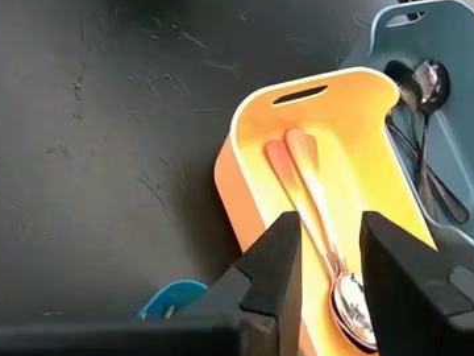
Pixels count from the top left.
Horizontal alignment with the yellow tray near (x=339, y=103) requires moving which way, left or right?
Right, as far as I can tell.

